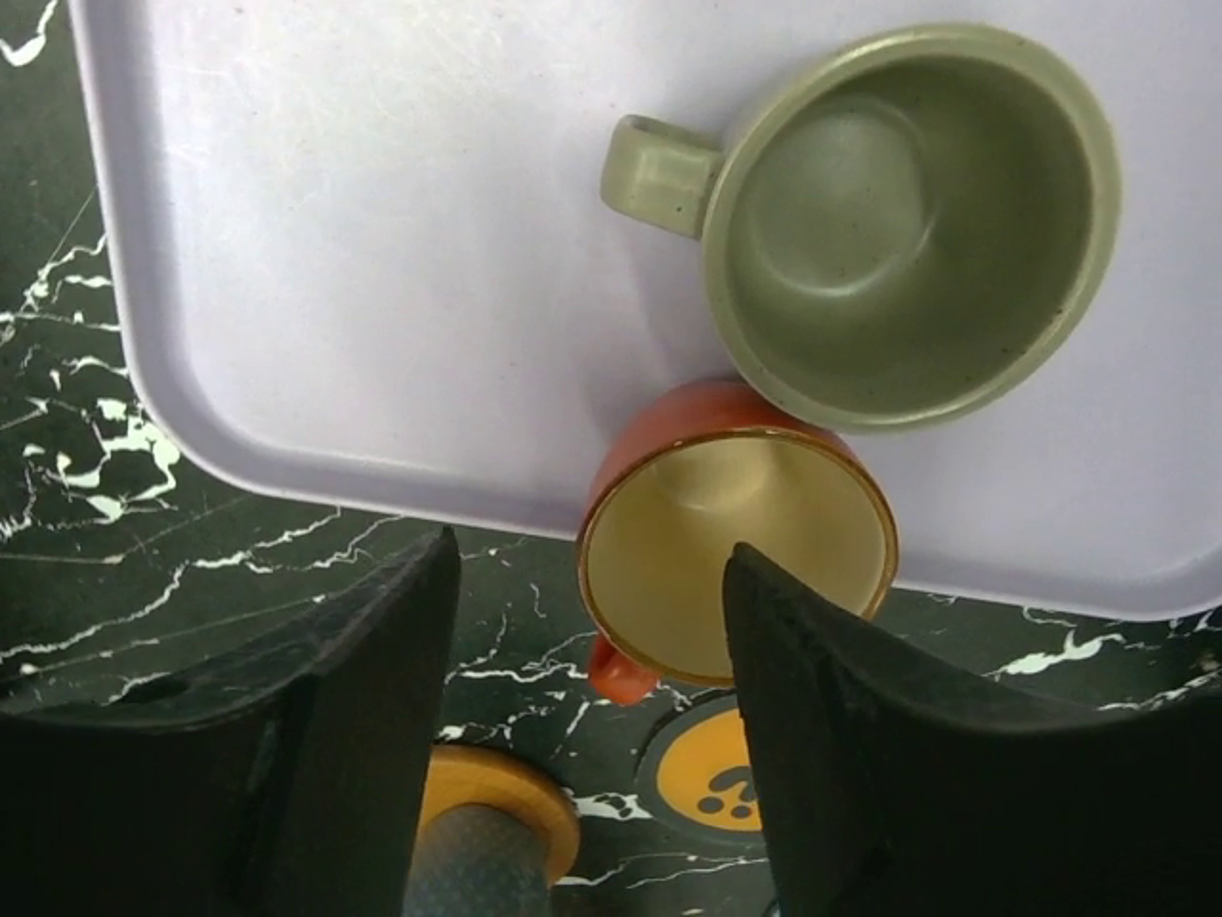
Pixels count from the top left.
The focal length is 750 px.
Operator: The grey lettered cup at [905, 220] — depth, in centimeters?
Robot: The depth is 16.1 cm.
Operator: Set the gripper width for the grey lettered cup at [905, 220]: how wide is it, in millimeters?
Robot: Close to 66 mm.
